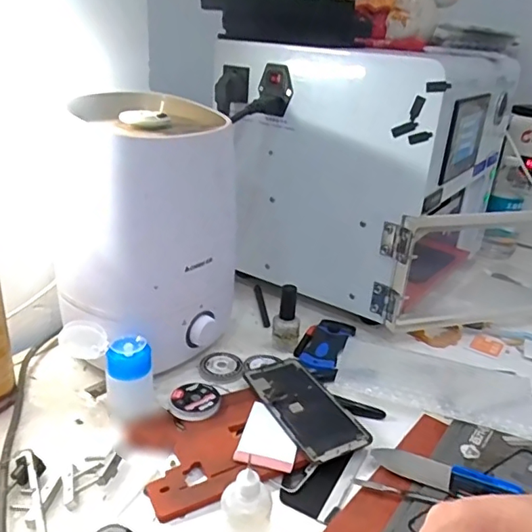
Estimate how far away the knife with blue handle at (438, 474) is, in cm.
44.4
